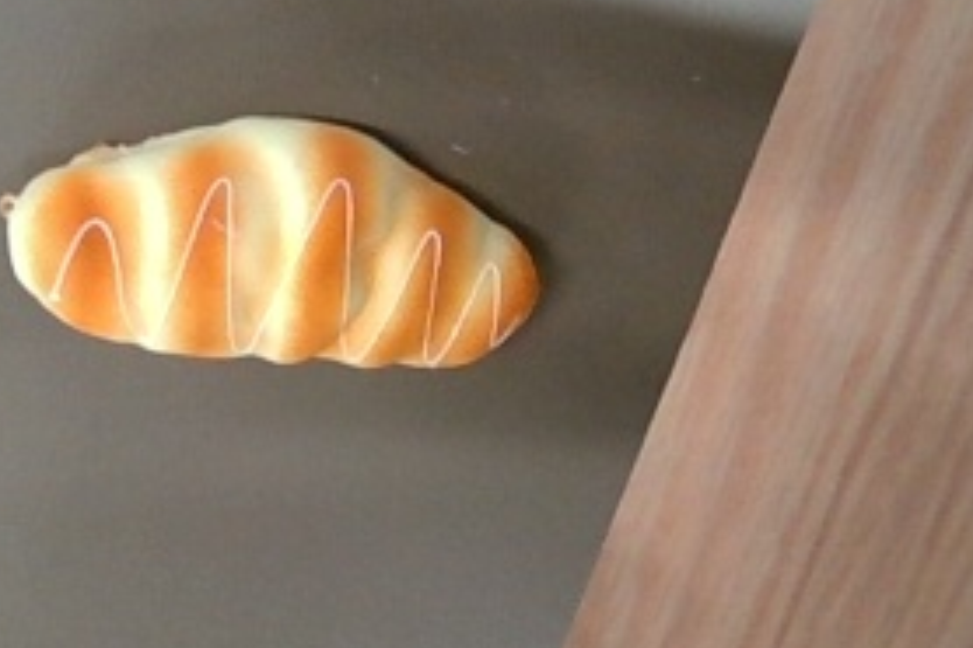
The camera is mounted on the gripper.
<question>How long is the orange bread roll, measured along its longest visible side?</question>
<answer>13.4 centimeters, roughly.</answer>
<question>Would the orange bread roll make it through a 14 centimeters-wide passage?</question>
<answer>yes</answer>
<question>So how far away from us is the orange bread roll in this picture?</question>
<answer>Roughly 32.1 centimeters.</answer>
